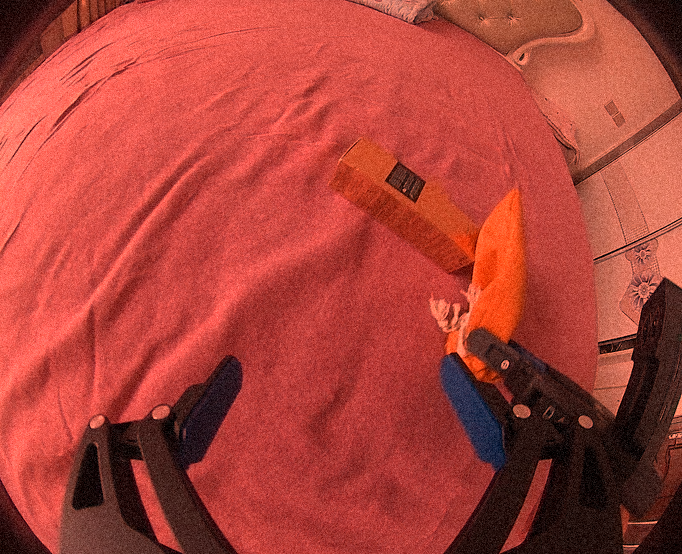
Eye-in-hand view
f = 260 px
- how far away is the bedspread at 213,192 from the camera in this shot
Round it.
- 7 inches.
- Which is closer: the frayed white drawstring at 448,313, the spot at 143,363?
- The spot at 143,363.
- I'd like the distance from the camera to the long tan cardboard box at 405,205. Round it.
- 7 inches.
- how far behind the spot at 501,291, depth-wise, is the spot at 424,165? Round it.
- 4 inches.
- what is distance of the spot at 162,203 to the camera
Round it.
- 6 inches.
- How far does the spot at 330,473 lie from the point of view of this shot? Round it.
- 6 inches.
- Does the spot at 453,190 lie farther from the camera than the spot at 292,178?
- Yes.
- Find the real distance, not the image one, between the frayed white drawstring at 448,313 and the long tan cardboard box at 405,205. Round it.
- 4 inches.
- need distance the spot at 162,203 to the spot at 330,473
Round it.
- 9 inches.
